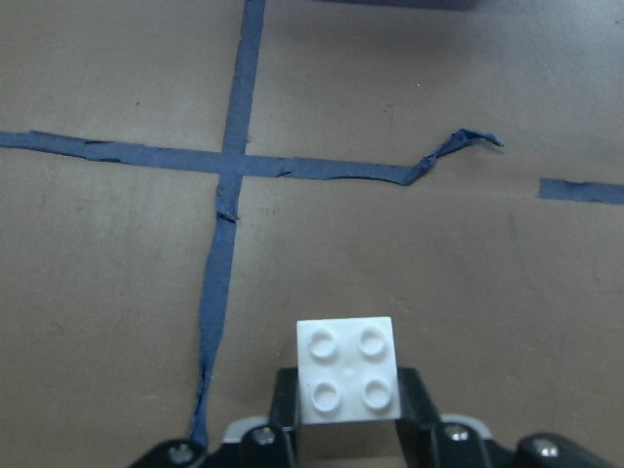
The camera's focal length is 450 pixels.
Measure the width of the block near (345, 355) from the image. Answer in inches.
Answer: 1.2 inches
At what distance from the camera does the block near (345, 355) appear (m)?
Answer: 0.146 metres
